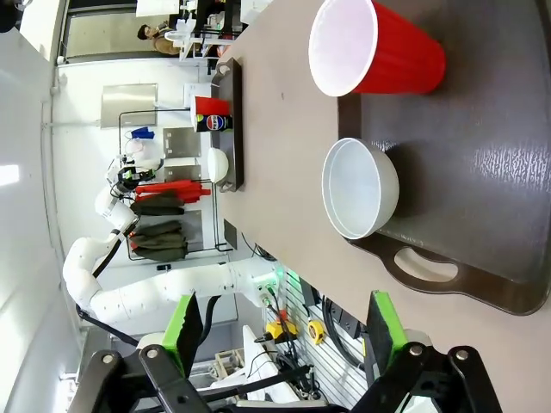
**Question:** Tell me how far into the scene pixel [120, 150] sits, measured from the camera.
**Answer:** Around 353.7 cm.

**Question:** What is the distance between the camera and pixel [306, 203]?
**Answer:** Maybe 54.7 cm.

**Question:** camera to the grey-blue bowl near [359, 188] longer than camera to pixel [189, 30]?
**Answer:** no

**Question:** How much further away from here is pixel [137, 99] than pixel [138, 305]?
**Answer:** 257.9 cm, approximately.

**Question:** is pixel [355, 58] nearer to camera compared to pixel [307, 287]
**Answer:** yes

